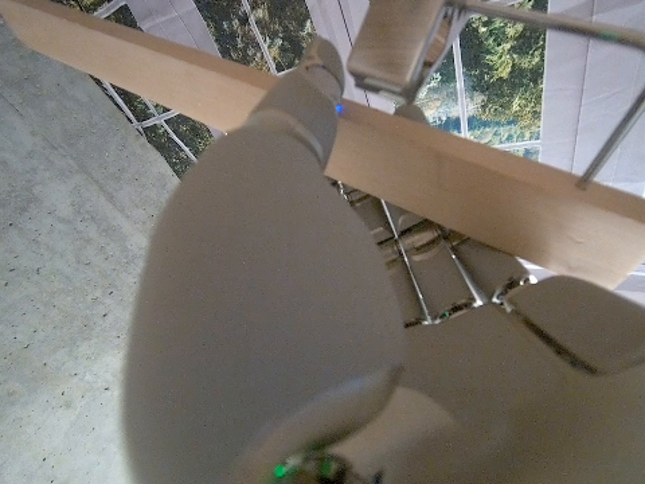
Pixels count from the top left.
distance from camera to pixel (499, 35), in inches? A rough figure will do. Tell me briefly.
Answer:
That's 16 in.
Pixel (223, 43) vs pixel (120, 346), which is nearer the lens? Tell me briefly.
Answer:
Going with pixel (223, 43).
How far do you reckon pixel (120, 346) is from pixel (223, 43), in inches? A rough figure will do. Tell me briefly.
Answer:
I get 32 in.
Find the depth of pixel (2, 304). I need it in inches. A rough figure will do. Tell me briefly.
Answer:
The camera is 30 in from pixel (2, 304).
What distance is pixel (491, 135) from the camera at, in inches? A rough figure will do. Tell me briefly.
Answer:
Depth: 19 in.
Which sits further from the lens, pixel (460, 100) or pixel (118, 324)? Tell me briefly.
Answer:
I think pixel (118, 324).
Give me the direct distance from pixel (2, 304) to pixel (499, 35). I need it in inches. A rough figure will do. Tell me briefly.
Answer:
Around 43 in, point to point.
